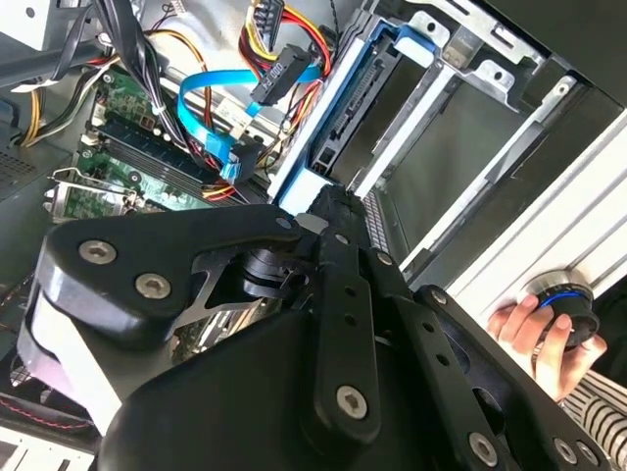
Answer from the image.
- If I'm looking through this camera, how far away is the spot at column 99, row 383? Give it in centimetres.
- 6.3cm
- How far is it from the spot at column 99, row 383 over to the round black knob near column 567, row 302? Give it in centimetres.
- 44.1cm
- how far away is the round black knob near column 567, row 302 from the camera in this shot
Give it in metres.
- 0.389m
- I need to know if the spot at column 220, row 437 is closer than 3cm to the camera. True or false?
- false
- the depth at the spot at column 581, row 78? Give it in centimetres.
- 15.1cm
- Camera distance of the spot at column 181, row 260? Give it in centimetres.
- 8.1cm
